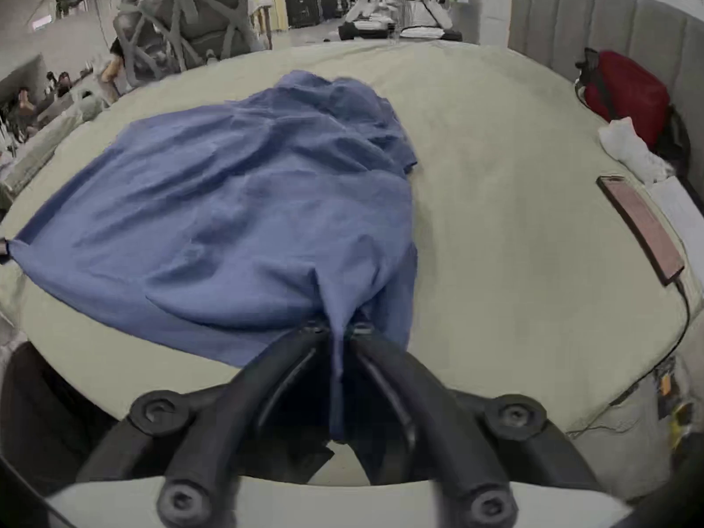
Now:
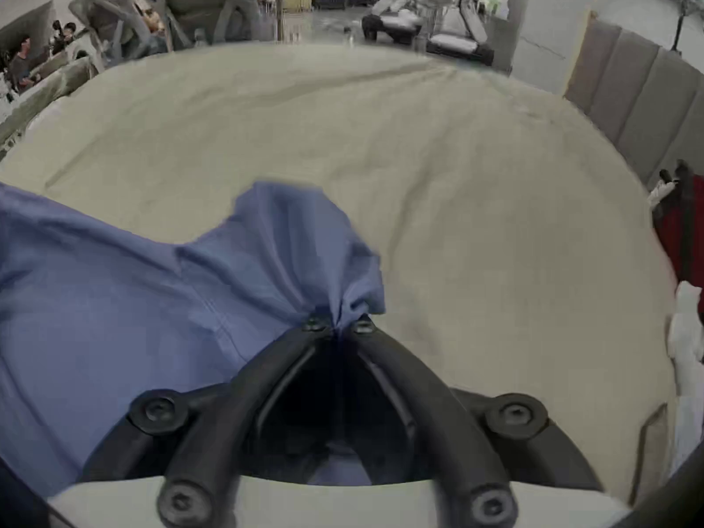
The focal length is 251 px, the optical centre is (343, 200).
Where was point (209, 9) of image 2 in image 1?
[216, 33]
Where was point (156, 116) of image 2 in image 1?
[212, 92]
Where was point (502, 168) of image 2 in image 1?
[431, 77]
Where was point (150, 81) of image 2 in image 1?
[188, 84]
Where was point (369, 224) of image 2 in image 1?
hidden
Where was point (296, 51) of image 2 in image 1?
[292, 52]
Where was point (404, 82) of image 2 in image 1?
[370, 55]
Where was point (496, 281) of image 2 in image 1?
[422, 106]
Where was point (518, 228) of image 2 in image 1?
[437, 93]
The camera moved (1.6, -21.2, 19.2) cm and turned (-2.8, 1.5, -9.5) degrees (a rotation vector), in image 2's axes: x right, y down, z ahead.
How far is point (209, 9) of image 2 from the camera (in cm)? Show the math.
Same point in image 1: (216, 33)
Lens distortion: too large to triangulate
Depth by eye ~ 66.5 cm
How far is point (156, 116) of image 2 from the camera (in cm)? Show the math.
Same point in image 1: (212, 92)
Lens distortion: too large to triangulate
Depth by eye ~ 32.6 cm
